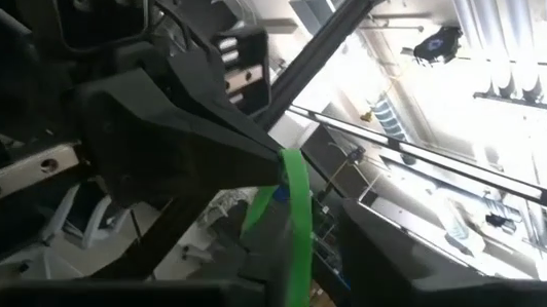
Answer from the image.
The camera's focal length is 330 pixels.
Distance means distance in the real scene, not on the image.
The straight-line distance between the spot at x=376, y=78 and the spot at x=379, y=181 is 195 centimetres.
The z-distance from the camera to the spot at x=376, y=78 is 335 centimetres.
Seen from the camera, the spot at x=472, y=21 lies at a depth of 195 centimetres.
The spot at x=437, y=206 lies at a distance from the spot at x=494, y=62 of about 250 centimetres.
